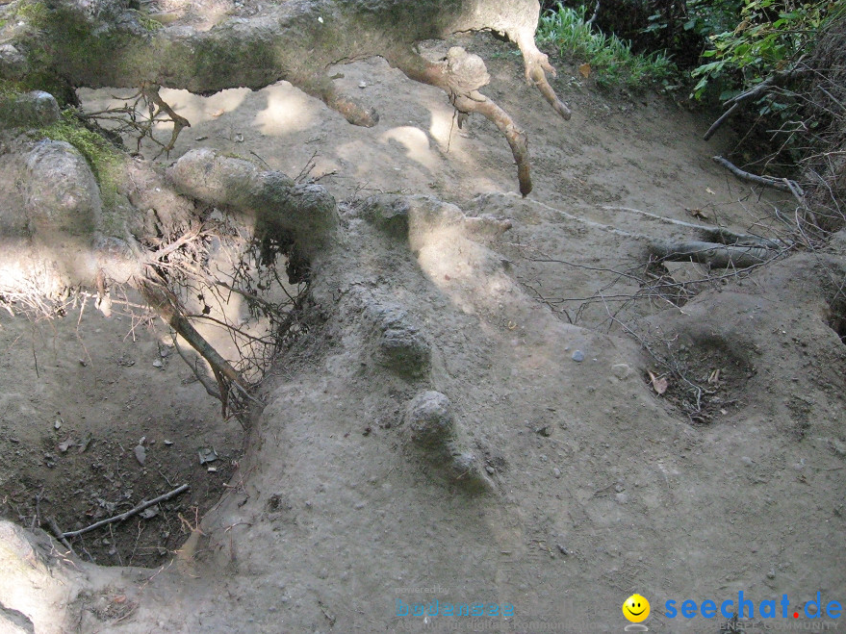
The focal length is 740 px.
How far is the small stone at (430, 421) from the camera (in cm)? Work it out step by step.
Opposite edges: (430, 390), (430, 445)
Physical size ≈ 17.0 cm
Size in the image = 445 - 390 = 55 px
Depth = focal length · physical size / size in the image = 740 · 17.0 / 55 = 228.7 cm
